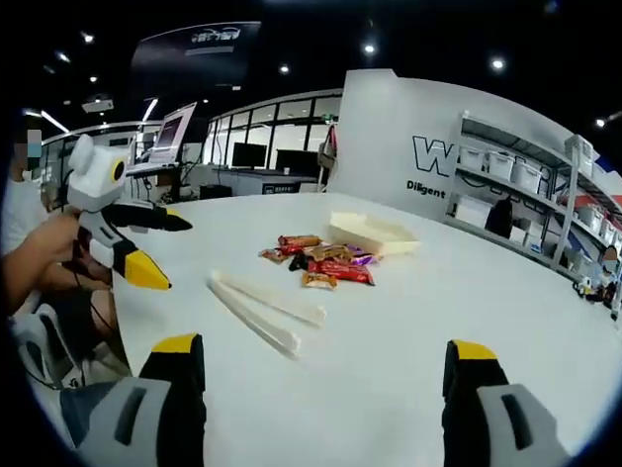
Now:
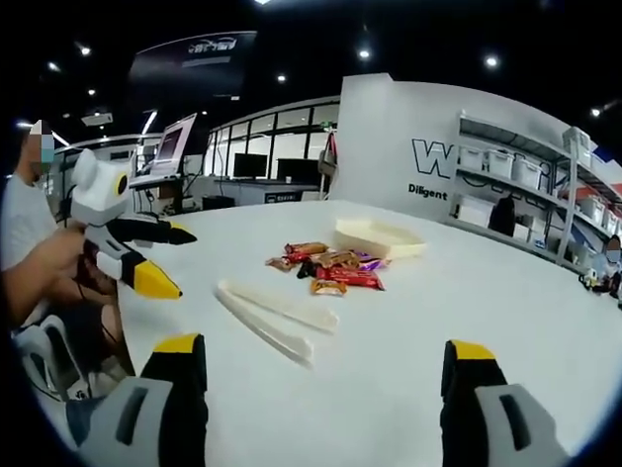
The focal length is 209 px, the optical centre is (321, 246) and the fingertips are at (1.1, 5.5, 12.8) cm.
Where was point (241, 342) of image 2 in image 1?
[232, 334]
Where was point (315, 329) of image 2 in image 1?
[304, 323]
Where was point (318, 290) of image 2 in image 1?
[309, 283]
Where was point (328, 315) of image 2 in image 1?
[316, 308]
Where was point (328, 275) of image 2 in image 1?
[320, 268]
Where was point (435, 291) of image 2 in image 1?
[427, 289]
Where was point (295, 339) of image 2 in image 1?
[285, 332]
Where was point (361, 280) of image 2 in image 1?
[352, 275]
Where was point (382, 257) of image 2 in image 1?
[374, 253]
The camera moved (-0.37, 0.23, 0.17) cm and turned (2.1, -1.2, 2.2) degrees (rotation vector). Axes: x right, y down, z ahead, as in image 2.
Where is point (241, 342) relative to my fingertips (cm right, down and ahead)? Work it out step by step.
In image 1: (232, 334)
Lens distortion: too large to triangulate
Depth: about 15.6 cm
Right of the camera: about -6.8 cm
Down from the camera: about 8.2 cm
From the fingertips = (right, down, depth) - fingertips = (-6.8, 8.2, 15.6) - (1.1, 5.5, 12.8) = (-7.9, 2.7, 2.8) cm
Between the fingers? no
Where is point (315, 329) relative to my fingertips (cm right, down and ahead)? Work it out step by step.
In image 1: (304, 323)
Lens distortion: small
Without the rotation = (304, 323) rotated by (-2.1, 1.2, -2.2) degrees = (311, 332)
Parallax in x = 311 - 315 = -4 px, too small to triangulate
Depth: about 18.8 cm
Right of the camera: about -0.5 cm
Down from the camera: about 7.9 cm
From the fingertips = (right, down, depth) - fingertips = (-0.5, 7.9, 18.8) - (1.1, 5.5, 12.8) = (-1.6, 2.4, 6.0) cm
Between the fingers? no
